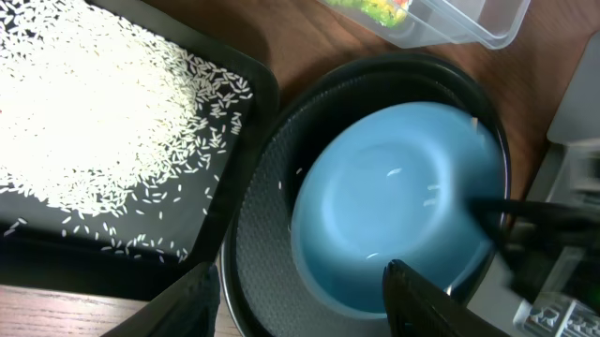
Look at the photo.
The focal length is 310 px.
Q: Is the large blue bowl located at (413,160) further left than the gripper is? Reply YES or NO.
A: NO
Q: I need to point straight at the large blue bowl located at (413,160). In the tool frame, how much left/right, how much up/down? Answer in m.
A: 0.112 to the right, 0.054 down
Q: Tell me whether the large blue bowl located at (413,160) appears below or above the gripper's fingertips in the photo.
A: above
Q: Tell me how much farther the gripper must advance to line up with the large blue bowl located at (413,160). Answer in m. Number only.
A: 0.207
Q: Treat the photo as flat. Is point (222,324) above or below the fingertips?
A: below
